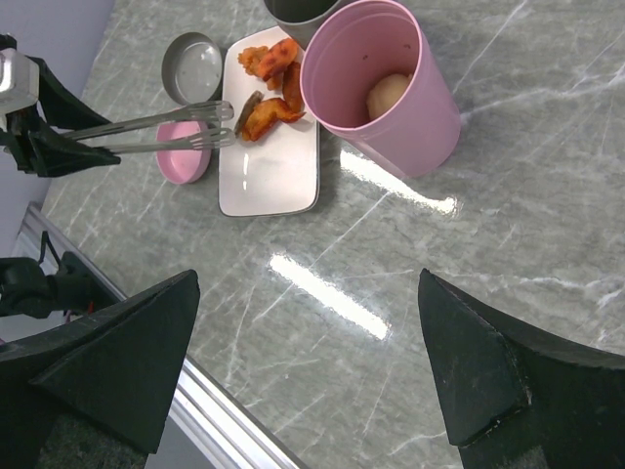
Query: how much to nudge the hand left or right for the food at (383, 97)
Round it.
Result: right 7 cm
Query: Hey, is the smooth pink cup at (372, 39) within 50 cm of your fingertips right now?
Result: yes
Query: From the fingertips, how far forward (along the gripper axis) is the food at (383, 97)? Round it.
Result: 29 cm
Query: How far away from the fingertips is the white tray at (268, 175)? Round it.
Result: 38 cm
